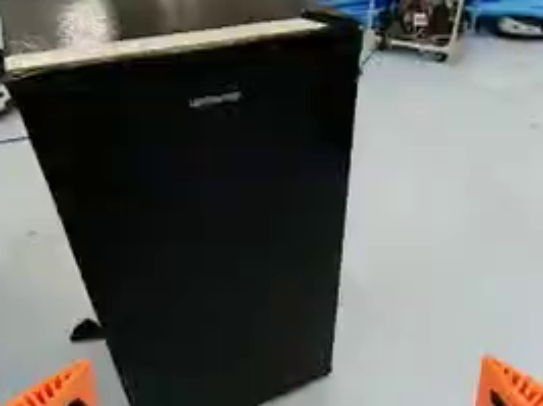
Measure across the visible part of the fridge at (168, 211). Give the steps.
Actual size ~ 44.0 cm
Edges: (63, 222), (345, 195)
Size in pixels = sqrt((345 - 63)**2 + (222 - 195)**2) = 283 px
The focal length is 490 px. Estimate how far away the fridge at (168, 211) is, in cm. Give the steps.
Depth = focal length * actual size / size in pixels = 490 * 44.0 / 283 = 76.2 cm
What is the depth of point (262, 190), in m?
0.752
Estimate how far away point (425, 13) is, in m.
2.777
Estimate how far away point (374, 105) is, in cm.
237.0
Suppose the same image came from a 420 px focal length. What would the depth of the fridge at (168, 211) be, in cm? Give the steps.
Depth = focal length * actual size / size in pixels = 420 * 44.0 / 283 = 65.3 cm
